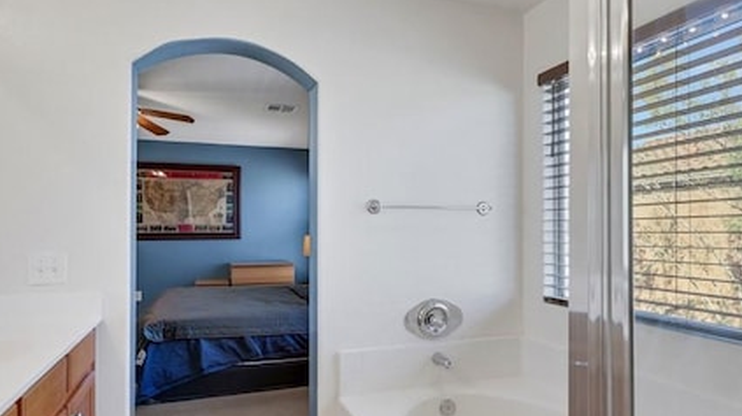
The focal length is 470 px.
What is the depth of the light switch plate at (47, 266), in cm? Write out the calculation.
Opposite edges: (27, 268), (67, 268)
Physical size ≈ 15.2 cm
Apparent size = 67 - 27 = 40 px
Depth = focal length × physical size / apparent size = 470 × 15.2 / 40 = 178.6 cm
